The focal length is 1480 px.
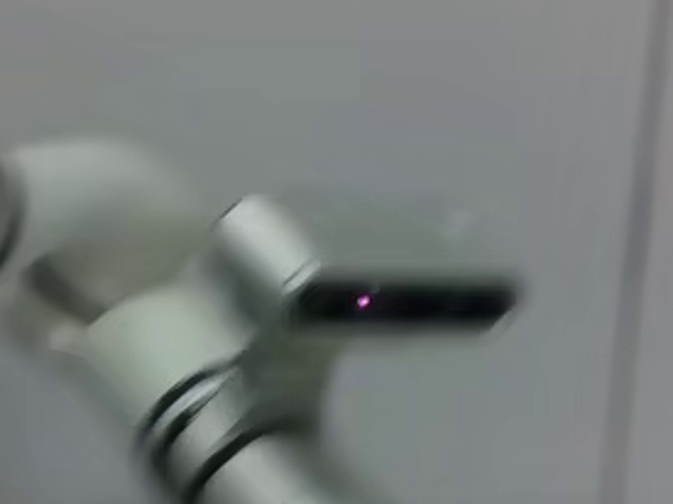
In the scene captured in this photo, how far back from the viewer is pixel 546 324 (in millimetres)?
773

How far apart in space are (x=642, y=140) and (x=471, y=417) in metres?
0.17

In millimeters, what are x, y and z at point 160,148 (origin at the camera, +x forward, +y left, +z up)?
(734, 87, 52)

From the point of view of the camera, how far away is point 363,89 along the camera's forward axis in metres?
0.73

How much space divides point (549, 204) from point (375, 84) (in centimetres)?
10.7

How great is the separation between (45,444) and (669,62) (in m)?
0.37

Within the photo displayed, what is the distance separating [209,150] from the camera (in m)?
0.74

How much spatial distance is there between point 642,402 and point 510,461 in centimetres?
7.5

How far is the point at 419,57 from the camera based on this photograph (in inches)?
28.47

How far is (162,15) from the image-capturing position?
712 millimetres

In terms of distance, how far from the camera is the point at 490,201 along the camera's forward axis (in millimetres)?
750

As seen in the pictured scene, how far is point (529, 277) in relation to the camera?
0.76m

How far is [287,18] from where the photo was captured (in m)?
0.71

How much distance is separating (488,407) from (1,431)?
261 mm

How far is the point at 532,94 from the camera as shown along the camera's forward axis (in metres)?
0.73

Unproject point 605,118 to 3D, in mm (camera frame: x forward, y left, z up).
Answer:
(737, -129, 64)

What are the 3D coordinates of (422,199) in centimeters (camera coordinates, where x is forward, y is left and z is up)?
(74.8, -4.2, 2.6)

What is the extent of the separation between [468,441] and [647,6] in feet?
0.79
